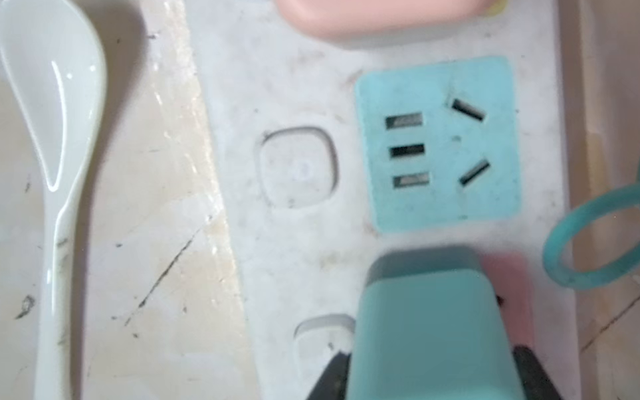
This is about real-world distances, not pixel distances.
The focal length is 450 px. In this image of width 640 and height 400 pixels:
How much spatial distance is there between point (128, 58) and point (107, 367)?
0.09m

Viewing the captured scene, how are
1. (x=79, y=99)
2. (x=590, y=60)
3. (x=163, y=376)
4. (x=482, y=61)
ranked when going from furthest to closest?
(x=163, y=376)
(x=79, y=99)
(x=590, y=60)
(x=482, y=61)

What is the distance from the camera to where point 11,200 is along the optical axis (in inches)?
5.97

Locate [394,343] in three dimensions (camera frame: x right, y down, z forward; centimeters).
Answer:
(1.3, 2.2, 8.0)

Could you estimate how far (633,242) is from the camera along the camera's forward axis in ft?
0.40

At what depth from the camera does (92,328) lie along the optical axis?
161mm

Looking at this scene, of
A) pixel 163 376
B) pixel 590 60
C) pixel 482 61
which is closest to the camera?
pixel 482 61

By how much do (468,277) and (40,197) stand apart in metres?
0.12

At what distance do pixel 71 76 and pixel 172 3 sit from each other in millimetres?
29

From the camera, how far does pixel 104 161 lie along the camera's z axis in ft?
0.47

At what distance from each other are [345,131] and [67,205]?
0.281 ft

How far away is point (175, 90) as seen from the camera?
0.435 feet

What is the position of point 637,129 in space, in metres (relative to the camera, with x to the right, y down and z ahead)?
(0.091, -0.018, 0.111)

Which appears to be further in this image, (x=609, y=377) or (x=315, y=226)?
(x=609, y=377)

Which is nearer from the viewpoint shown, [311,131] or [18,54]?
[311,131]

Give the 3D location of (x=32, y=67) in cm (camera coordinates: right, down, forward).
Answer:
(-6.9, -3.2, 12.7)

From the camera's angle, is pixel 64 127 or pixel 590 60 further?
pixel 64 127

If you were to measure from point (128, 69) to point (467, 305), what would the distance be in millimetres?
106

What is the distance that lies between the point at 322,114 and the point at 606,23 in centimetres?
8.2

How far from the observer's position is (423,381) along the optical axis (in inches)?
2.81

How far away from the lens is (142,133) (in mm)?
138

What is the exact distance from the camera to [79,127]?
5.23 inches

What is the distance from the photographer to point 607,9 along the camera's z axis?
10.2 centimetres
